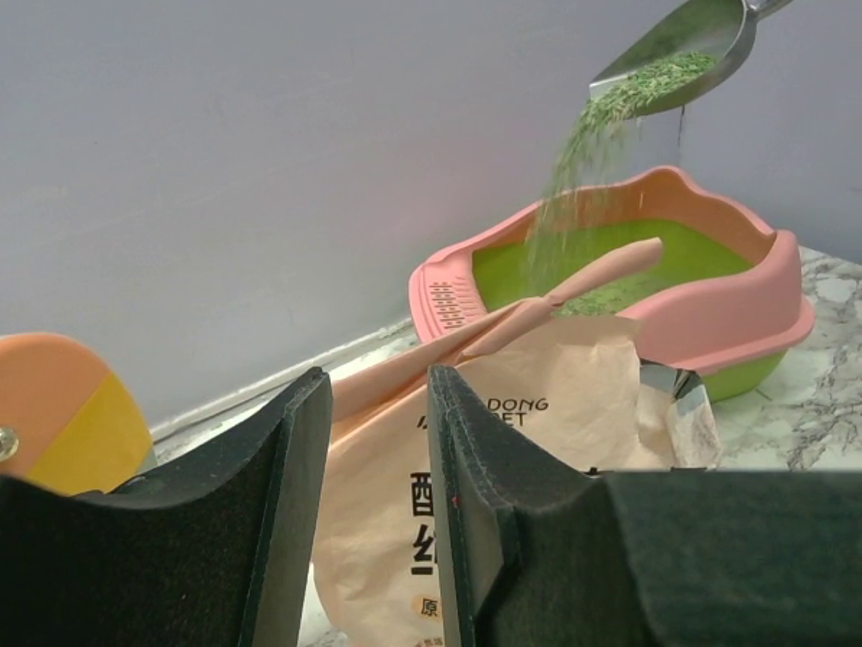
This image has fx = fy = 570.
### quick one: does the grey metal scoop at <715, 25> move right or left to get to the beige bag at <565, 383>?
left

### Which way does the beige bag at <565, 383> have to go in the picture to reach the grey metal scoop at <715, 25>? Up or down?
up

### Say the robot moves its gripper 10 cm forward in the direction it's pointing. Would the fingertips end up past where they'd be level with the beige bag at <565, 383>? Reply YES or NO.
YES

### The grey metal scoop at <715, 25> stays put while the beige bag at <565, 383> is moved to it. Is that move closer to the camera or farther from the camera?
farther

